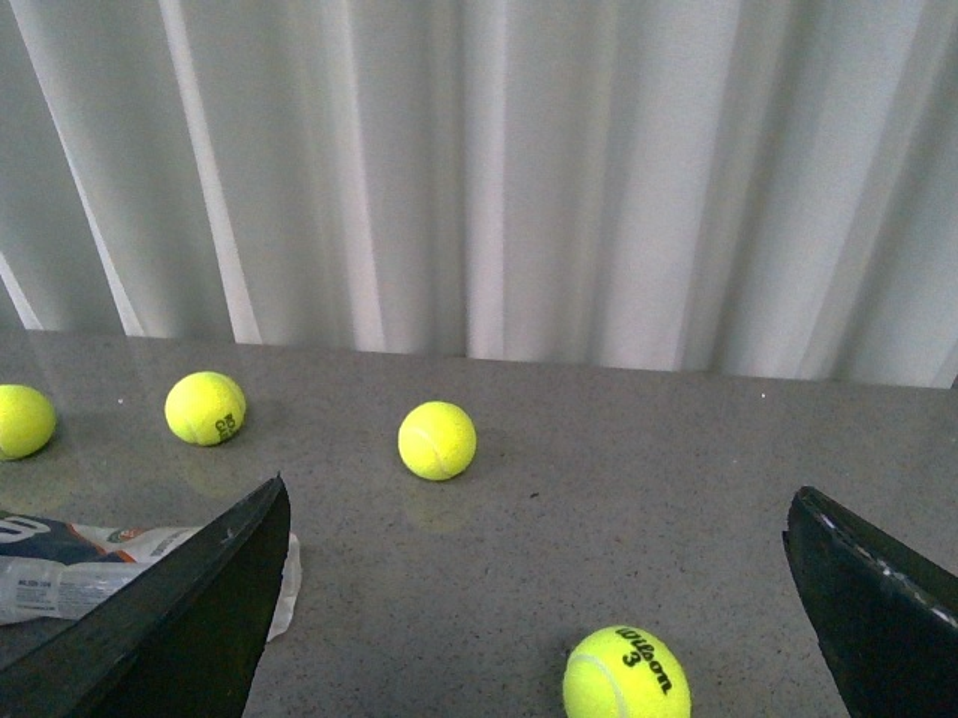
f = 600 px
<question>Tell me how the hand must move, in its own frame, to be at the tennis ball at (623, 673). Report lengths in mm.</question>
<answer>right 66 mm / down 220 mm / forward 109 mm</answer>
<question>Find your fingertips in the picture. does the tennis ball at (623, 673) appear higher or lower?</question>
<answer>lower</answer>
